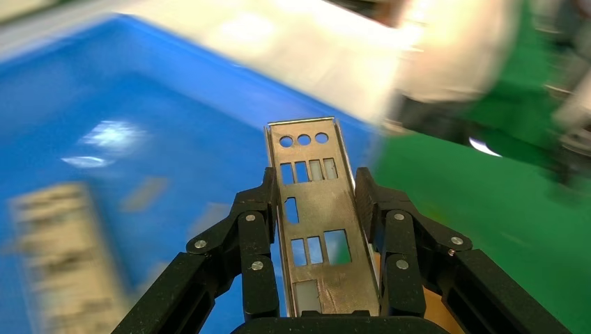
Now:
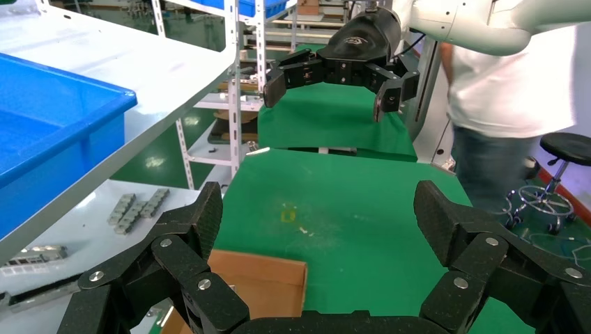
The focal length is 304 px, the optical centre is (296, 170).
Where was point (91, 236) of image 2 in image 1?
hidden
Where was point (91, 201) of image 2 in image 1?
hidden
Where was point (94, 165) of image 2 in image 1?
hidden
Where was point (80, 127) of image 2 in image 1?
hidden
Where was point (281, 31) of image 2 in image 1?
out of view
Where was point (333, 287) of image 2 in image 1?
hidden
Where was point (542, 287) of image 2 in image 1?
on the gripper
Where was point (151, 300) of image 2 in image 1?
on the gripper
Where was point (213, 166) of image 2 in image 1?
hidden
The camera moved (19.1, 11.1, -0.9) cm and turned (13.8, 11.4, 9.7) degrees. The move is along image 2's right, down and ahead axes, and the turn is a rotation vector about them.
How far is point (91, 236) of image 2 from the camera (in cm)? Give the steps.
Match in image 1: hidden, so can't triangulate
Depth by eye: about 76.0 cm
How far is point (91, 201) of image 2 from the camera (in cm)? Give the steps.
Match in image 1: hidden, so can't triangulate
Depth by eye: about 87.0 cm
